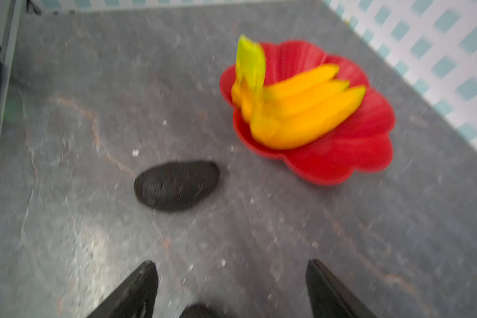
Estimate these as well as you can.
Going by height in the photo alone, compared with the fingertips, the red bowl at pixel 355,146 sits higher.
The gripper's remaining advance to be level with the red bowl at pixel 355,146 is 20 centimetres.
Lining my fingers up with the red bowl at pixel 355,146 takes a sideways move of 19 centimetres right.
